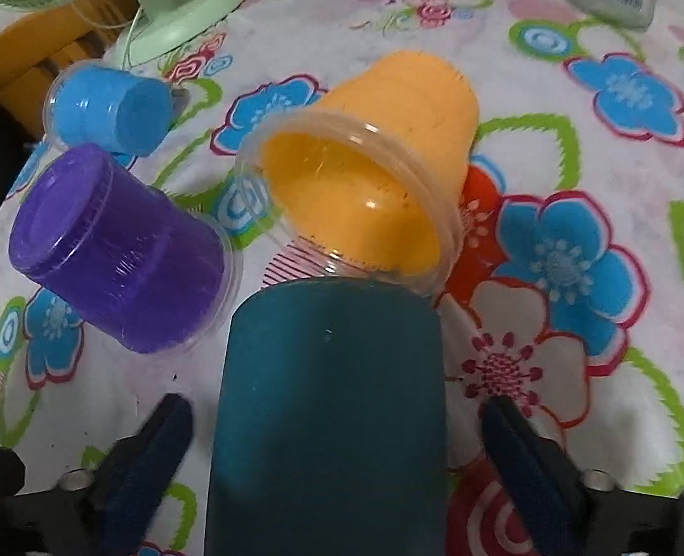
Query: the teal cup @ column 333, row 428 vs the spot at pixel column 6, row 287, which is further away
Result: spot at pixel column 6, row 287
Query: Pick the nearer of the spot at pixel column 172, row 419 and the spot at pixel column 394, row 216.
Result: spot at pixel column 172, row 419
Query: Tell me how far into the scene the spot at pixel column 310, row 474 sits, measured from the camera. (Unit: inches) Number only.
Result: 3.1
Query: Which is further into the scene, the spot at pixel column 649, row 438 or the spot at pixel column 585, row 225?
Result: spot at pixel column 585, row 225
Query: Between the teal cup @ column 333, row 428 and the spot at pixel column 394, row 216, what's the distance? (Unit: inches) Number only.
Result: 4.0
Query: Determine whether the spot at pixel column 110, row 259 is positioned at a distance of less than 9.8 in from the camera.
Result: Yes.
